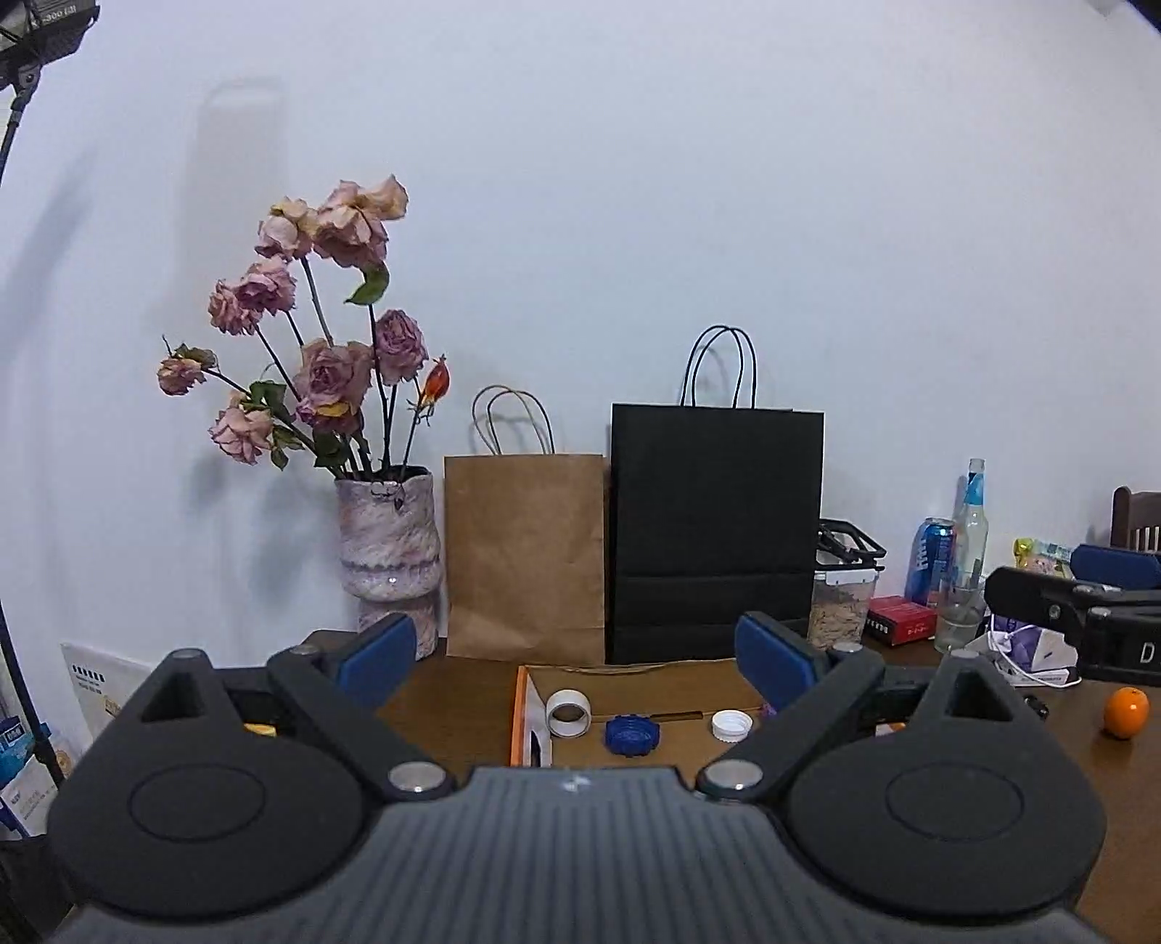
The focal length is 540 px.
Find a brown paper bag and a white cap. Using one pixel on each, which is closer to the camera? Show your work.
Brown paper bag: pixel (523, 555), depth: about 67.4 cm
White cap: pixel (731, 725), depth: about 49.6 cm
Depths: 49.6 < 67.4
Closer to the camera: white cap
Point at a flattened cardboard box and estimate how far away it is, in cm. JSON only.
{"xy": [674, 687], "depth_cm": 53.7}
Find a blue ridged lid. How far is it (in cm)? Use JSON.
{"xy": [631, 734], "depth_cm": 48.4}
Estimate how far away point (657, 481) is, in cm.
62.3
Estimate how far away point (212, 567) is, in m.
0.744
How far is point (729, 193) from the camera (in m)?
0.665
